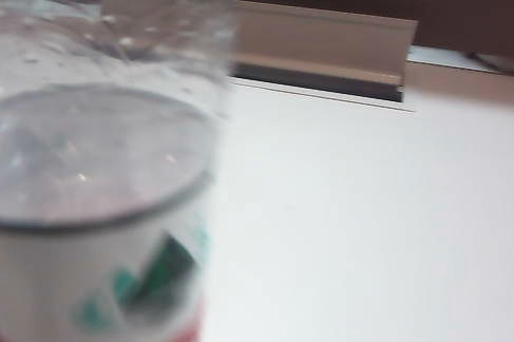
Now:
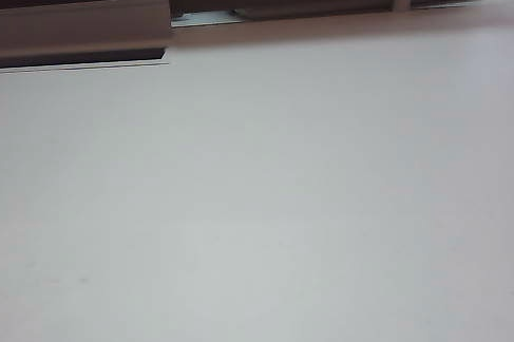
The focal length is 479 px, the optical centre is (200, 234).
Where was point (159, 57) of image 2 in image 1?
[398, 99]
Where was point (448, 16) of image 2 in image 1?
out of view
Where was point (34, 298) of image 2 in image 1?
out of view
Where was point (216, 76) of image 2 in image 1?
[500, 149]
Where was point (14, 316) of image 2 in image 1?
out of view
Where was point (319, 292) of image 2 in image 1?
out of view
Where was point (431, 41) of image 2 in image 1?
out of view
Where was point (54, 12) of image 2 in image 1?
[260, 12]
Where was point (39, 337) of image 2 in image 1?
out of view
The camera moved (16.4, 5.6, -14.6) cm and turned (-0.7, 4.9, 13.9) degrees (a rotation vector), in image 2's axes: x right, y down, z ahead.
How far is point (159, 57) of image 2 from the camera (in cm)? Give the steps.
Same point in image 1: (398, 99)
Lens distortion: small
With the camera's turn undone = (398, 99) rotated by (0.7, -4.9, -13.9) degrees = (315, 59)
Shift in x = 315 − 159 = 156 px
Pixels from centre = 315 − 200 = 115 px
Depth = (focal length × move right − pixels from centre × move ahead) / shift = (479 × 16.4 − 115 × (-14.6)) / 156 = (7855.6 − (-1679)) / 156 = 9534.6 / 156 = 61.1 cm
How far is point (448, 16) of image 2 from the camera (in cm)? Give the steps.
Same point in image 1: out of view, so can't triangulate
Depth ≈ 61.8 cm
